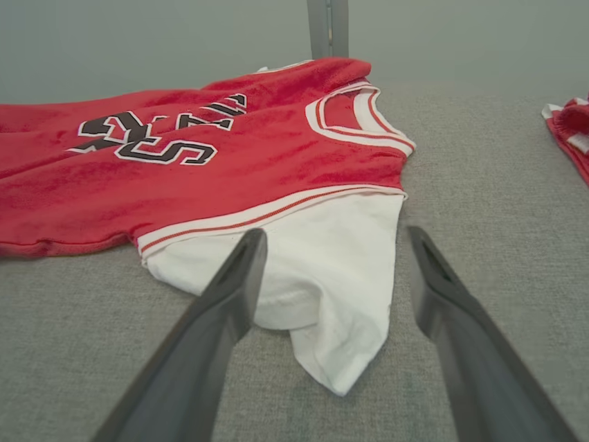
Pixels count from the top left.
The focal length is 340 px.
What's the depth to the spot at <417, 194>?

About 228 mm.

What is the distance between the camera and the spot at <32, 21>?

About 693 mm.

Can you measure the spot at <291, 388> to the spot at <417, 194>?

About 146 mm.

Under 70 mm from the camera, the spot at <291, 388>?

No.

